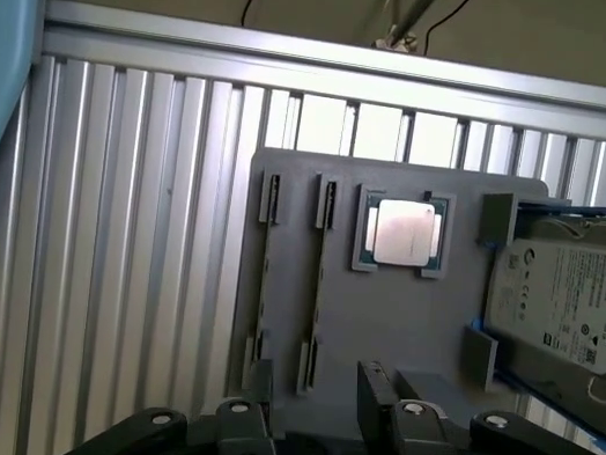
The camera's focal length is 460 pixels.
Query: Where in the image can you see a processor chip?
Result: (404, 232)
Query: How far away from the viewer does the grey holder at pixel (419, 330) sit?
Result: 0.32 meters
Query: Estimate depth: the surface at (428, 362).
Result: 0.33 meters
